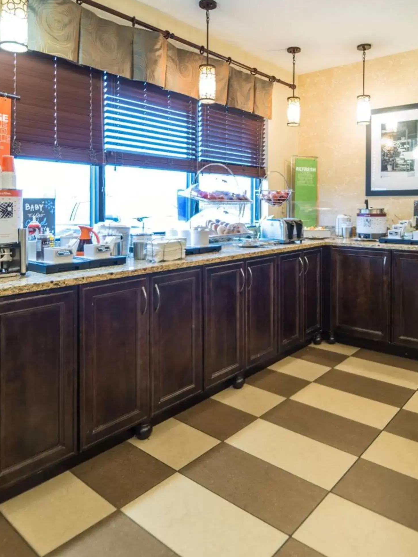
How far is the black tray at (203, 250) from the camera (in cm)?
303.5
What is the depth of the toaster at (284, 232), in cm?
395.3
